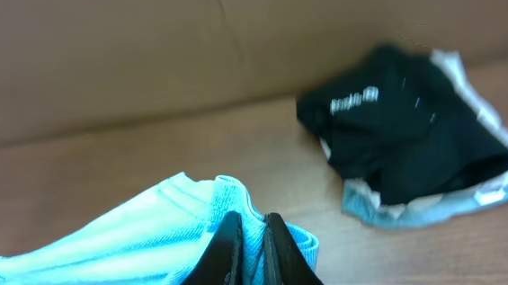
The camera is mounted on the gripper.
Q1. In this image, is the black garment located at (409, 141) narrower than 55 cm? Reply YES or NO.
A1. YES

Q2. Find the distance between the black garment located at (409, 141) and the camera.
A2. 40.2 cm

